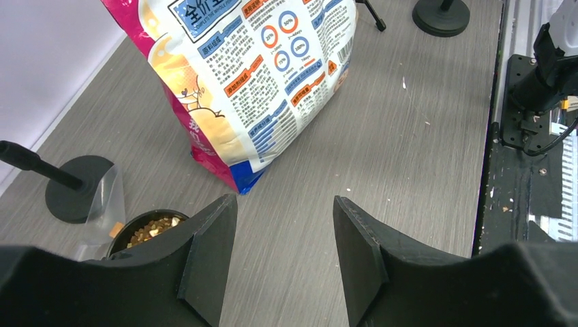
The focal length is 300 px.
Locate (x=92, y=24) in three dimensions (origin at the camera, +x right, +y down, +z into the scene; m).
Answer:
(-0.368, -0.262, 0.545)

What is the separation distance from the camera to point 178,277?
0.071m

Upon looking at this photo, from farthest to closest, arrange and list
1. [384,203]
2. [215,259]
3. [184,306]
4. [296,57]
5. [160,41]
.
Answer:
[384,203] → [296,57] → [160,41] → [215,259] → [184,306]

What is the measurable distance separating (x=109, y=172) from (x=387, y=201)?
422mm

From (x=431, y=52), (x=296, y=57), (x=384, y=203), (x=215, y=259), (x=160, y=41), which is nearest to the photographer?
(x=215, y=259)

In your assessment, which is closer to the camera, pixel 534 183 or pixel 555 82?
pixel 555 82

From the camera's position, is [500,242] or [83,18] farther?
[83,18]

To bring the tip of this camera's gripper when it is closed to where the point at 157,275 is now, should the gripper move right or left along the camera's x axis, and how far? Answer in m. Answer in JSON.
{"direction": "left", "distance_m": 0.024}

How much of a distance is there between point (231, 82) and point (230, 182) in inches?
7.12

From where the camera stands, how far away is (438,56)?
0.561m

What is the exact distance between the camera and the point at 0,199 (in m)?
0.462

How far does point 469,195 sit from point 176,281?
0.488 metres

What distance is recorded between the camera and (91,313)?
0.147 ft

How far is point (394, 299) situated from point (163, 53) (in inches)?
10.52

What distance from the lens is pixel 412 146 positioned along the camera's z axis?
1.592 feet

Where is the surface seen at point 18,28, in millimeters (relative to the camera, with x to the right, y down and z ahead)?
(-410, -205, 443)

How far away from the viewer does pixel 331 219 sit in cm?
44.0

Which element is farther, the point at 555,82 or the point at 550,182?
the point at 550,182

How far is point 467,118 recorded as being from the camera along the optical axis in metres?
0.506

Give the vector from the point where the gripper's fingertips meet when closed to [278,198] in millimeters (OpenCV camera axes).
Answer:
(-13, 35, 305)

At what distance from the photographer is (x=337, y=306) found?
0.393m

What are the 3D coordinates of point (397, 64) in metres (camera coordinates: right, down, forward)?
(0.205, -0.189, 0.556)

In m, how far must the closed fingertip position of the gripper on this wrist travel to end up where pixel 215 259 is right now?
0.052

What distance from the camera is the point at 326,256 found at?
0.419 m

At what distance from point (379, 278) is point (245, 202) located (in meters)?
0.391

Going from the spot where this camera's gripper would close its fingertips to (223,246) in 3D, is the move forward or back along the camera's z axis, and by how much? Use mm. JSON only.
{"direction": "back", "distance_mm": 31}

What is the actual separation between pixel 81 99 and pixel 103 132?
9.4cm
